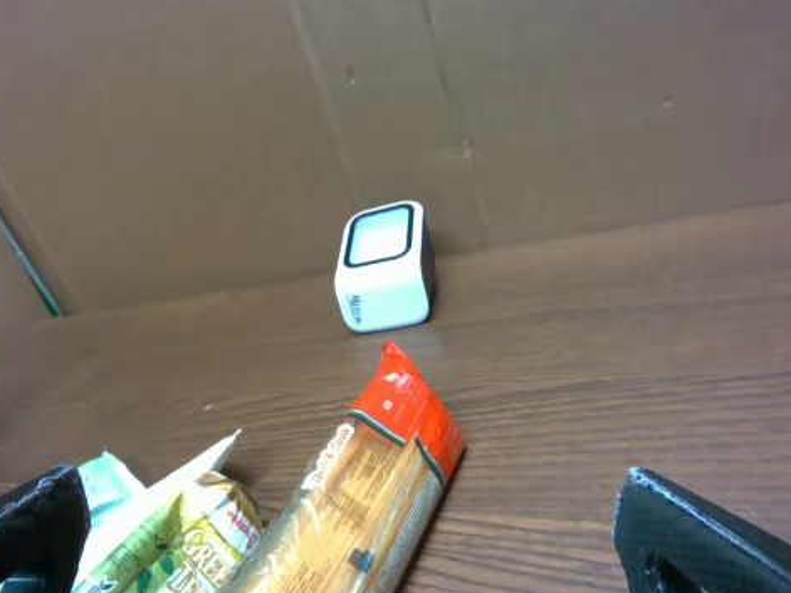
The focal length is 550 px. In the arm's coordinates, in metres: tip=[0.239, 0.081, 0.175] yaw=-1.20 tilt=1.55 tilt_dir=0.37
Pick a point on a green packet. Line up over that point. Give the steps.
Green packet: pixel (177, 558)
Spot straight below the gripper: below the image
Gap right in the image ≈ -0.158 m
Gap up in the image ≈ 0.144 m
Image right, in the arm's axes = (cos(yaw), sin(yaw)) = (cos(-1.20), sin(-1.20)) = (0.362, -0.932)
Image up, in the arm's axes = (-sin(yaw), cos(yaw)) = (0.932, 0.362)
Move = gap right · image right + gap up · image up = -0.158 · (0.362, -0.932) + 0.144 · (0.932, 0.362) = (0.077, 0.199) m
Goal = tip + move = (0.239, 0.081) + (0.077, 0.199) = (0.316, 0.280) m
Distance to move = √(0.077² + 0.199²) = 0.213 m
Already lined up (within 0.02 m)? 0.213 ≥ 0.02, so no
